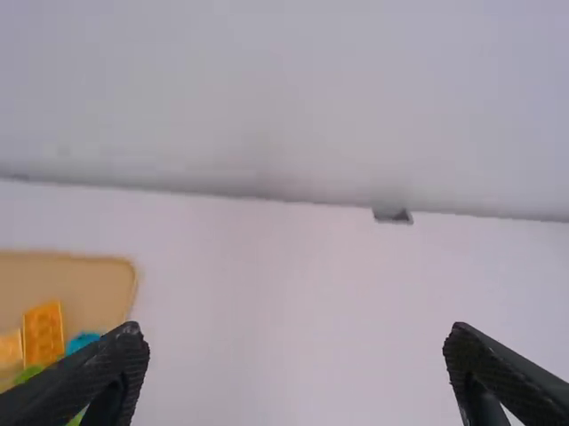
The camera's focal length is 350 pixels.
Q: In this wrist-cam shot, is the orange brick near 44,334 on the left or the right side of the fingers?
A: left
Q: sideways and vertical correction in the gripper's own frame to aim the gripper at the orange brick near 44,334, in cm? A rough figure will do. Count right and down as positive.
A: [-24, 18]
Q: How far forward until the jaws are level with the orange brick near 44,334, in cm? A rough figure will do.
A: 18
